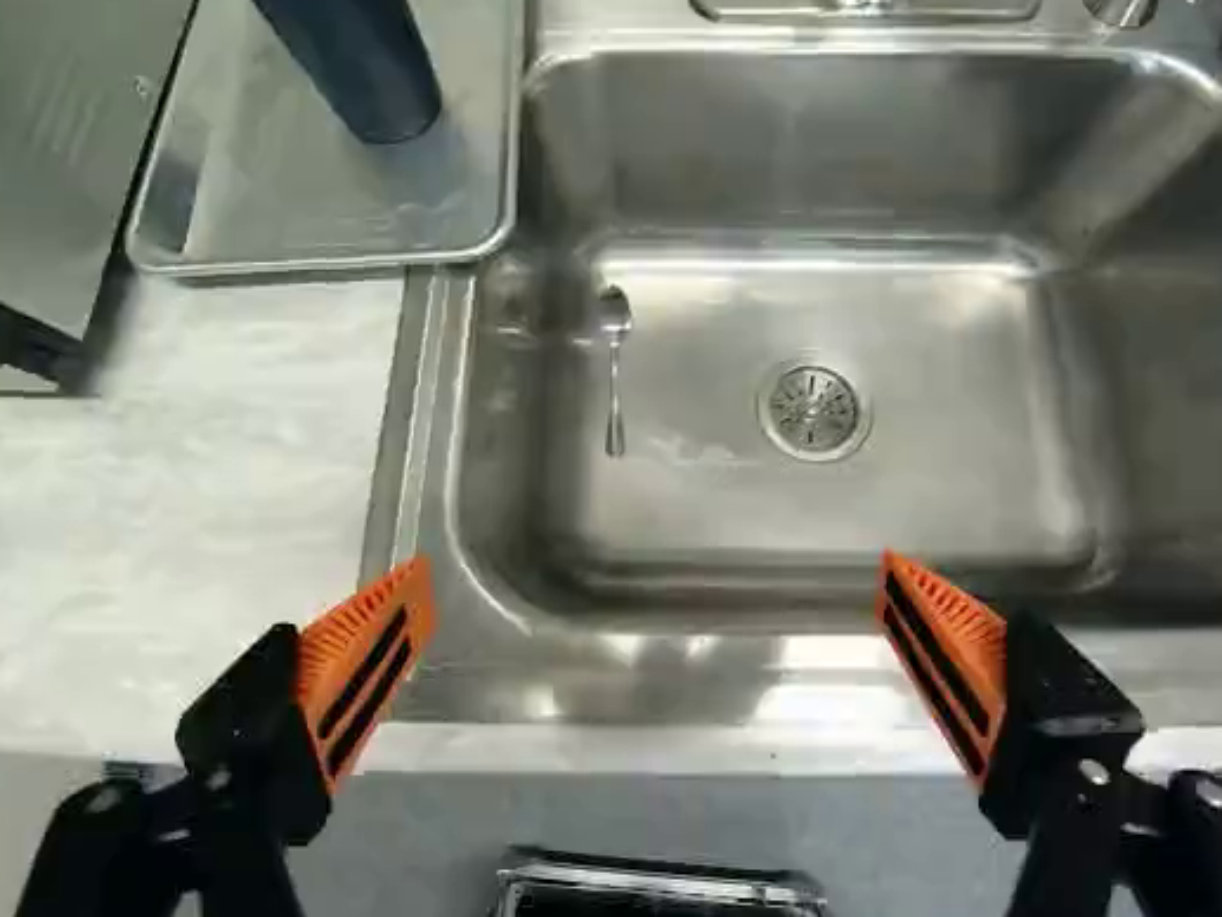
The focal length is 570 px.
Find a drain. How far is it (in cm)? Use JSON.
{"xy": [816, 410], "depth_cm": 55.7}
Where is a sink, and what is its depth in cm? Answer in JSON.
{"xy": [986, 417], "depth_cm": 55.3}
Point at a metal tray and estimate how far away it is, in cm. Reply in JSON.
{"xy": [287, 180], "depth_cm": 37.2}
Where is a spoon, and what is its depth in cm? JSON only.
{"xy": [615, 336], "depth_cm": 56.8}
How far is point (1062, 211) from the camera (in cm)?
53.6
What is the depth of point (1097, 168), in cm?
49.0
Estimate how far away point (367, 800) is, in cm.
102.6
